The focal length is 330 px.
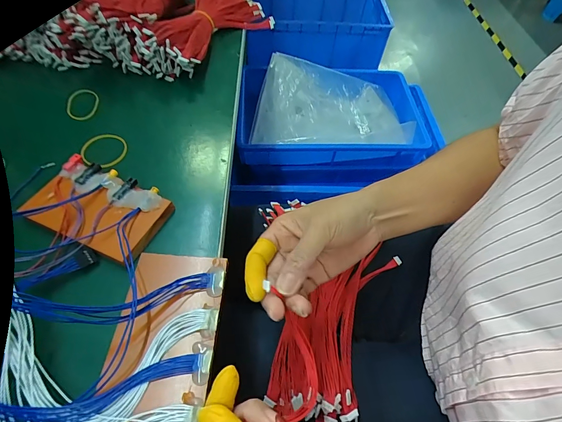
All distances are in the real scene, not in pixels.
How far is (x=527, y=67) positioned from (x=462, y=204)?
100.37 inches

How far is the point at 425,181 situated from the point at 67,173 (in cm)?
36.2

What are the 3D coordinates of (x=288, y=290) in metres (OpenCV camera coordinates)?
(0.006, 0.064, 0.269)

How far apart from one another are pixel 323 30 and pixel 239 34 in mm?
730

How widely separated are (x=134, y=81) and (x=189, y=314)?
345mm

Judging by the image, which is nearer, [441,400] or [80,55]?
[441,400]

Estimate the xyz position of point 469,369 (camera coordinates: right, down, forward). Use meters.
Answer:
(0.141, 0.119, 0.251)

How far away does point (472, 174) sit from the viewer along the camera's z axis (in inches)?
14.20

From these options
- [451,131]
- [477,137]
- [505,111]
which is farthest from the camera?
[451,131]

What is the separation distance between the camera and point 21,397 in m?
0.213

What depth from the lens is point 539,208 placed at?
0.737 ft

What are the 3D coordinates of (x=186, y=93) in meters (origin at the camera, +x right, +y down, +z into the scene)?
(-0.124, -0.155, 0.441)

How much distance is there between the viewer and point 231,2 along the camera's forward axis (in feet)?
1.701

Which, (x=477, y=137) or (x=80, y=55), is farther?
(x=80, y=55)

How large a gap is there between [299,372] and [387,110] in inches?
28.83

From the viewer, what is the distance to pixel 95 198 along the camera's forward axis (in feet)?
1.031

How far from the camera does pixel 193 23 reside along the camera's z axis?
470mm

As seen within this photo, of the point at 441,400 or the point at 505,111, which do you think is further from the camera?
the point at 505,111

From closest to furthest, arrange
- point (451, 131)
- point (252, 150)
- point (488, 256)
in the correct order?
1. point (488, 256)
2. point (252, 150)
3. point (451, 131)

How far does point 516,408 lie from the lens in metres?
0.207

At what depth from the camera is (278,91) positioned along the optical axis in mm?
795

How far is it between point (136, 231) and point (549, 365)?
1.036 feet

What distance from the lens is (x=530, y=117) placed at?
30.2cm
